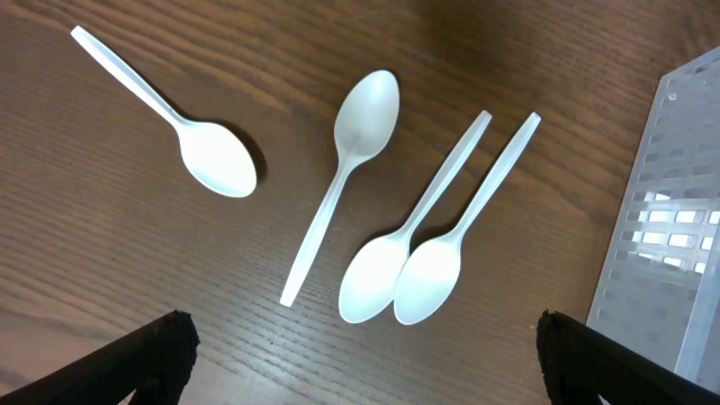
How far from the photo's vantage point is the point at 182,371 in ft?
0.294

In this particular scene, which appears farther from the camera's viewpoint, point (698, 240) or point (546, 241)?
point (546, 241)

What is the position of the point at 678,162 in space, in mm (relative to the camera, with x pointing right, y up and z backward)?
(187, 24, -213)

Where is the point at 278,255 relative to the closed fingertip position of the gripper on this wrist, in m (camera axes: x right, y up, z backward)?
(-0.056, -0.002, -0.153)

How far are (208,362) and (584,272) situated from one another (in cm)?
26.5

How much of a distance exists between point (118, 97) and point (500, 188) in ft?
0.879

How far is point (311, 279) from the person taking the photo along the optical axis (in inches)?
9.77

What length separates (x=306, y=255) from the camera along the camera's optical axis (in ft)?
0.814

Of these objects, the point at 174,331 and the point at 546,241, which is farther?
the point at 546,241

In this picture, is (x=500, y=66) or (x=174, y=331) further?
(x=500, y=66)

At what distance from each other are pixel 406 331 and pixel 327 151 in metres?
0.134

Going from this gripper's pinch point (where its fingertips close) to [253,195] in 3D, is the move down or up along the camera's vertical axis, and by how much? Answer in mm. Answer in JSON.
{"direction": "up", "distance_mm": 39}

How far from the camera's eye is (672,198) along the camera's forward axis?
20.9 cm

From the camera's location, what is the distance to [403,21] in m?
0.251

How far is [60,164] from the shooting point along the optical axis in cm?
24.5

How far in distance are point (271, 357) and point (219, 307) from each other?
0.049 metres

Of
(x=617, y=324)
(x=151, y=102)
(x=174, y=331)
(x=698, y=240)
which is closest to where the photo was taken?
(x=174, y=331)

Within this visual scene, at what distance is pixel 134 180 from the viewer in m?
0.246

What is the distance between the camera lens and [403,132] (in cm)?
25.0

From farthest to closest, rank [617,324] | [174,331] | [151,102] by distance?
[151,102] > [617,324] > [174,331]

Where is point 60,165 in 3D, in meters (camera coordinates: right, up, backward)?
(-0.205, 0.025, -0.245)

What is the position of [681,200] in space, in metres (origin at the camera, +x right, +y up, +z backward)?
(0.177, 0.001, -0.201)

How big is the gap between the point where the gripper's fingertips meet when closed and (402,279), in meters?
0.146

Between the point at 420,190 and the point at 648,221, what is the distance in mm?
141

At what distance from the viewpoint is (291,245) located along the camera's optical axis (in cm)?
24.8

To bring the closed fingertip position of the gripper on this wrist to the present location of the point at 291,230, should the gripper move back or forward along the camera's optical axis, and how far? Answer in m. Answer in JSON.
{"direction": "forward", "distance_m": 0.153}
